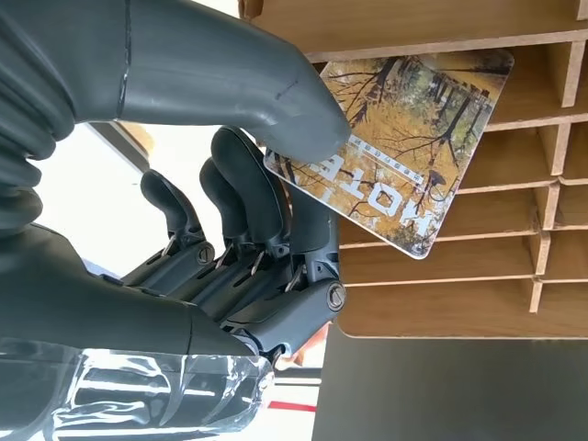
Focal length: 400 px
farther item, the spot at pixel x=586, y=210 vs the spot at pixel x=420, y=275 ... spot at pixel x=420, y=275
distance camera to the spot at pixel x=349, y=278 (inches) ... 7.5
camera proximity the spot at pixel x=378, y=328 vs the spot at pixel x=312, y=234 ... spot at pixel x=312, y=234
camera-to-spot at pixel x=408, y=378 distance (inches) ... 10.5
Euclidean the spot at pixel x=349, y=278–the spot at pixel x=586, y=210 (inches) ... 4.0
